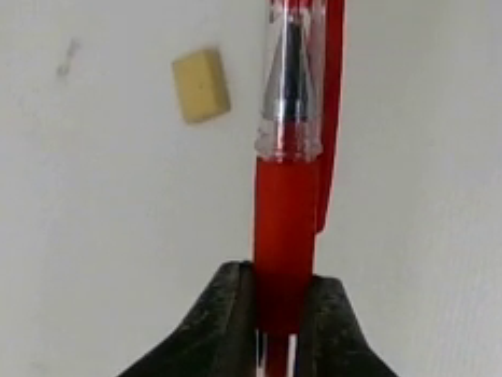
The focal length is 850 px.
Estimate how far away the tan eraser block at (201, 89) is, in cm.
43.8
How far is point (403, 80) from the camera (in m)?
0.383
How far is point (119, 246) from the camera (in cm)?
45.7
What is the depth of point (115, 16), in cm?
45.8
